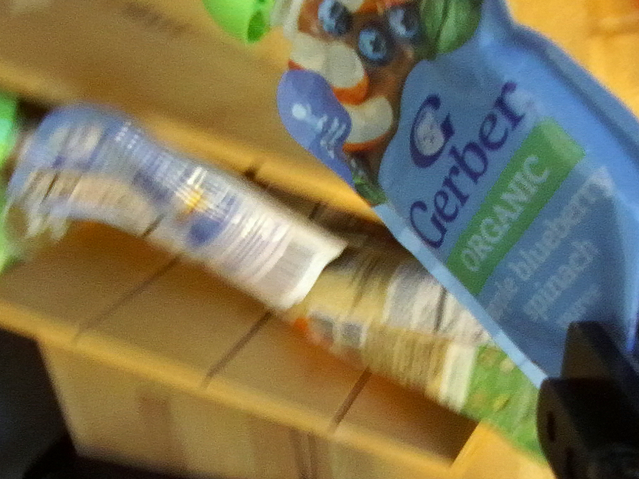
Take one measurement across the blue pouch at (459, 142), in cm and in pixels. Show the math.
Physical size: about 5.7 cm
Endpoints: (379, 215), (562, 50)
Size in pixels = sqrt((562 - 379)^2 + (215 - 50)^2) = 246 px
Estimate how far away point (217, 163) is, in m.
0.277
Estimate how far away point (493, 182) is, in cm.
15.8
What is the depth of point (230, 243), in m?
0.308
